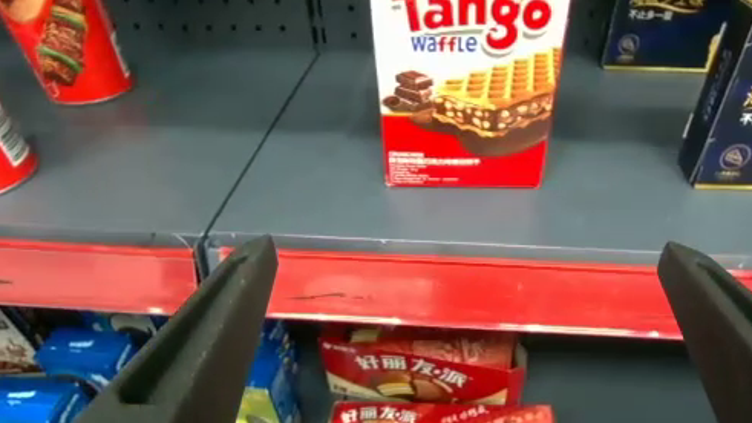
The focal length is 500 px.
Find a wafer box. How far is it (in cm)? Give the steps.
Pixel: (466, 46)
Edge pixels: (379, 90), (555, 90)
Apparent size = 555 - 379 = 176 px
Physical size: about 9.8 cm
Depth = focal length * physical size / apparent size = 500 * 9.8 / 176 = 27.8 cm
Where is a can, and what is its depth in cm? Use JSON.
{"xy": [58, 23], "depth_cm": 37.4}
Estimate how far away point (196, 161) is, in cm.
35.2
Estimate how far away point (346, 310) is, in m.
0.29
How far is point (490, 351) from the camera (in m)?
0.60
